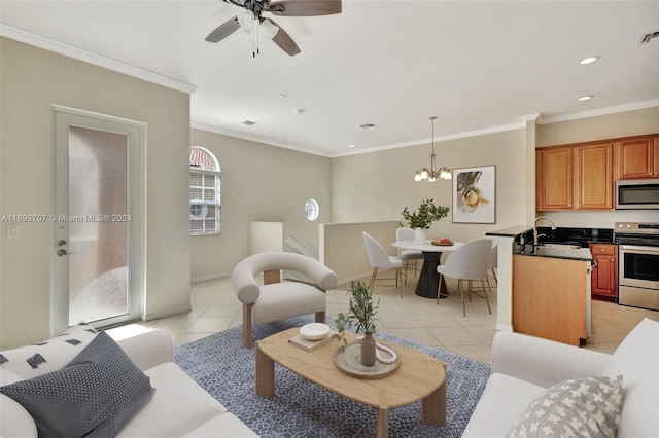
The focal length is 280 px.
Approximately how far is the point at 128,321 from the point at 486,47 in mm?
4889

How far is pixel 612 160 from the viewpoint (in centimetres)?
420

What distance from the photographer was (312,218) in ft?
25.5

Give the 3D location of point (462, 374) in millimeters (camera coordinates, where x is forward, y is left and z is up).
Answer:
(2254, -1066, -1247)

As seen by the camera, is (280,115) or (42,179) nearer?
(42,179)

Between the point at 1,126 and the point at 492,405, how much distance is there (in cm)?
415

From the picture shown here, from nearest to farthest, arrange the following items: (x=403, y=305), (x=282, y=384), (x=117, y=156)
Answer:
(x=282, y=384) → (x=117, y=156) → (x=403, y=305)

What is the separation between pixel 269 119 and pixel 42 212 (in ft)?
11.0

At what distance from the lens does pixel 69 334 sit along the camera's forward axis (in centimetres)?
143

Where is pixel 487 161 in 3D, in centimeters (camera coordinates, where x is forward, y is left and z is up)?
(551, -309, 112)

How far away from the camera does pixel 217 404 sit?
1303mm

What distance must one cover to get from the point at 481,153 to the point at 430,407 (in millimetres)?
5174

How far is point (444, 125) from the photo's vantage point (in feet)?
17.5

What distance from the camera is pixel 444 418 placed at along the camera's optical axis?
171 cm

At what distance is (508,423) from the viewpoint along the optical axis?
44.8 inches

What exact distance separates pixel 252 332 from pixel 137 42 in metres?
3.15

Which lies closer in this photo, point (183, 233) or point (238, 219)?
point (183, 233)

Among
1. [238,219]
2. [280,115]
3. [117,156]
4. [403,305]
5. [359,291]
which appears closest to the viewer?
[359,291]

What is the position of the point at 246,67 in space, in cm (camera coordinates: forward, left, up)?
(318, 93, 171)

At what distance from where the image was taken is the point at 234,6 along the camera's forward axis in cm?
228

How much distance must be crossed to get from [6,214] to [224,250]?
337 centimetres

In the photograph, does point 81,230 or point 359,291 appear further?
point 81,230

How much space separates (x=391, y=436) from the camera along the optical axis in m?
1.64
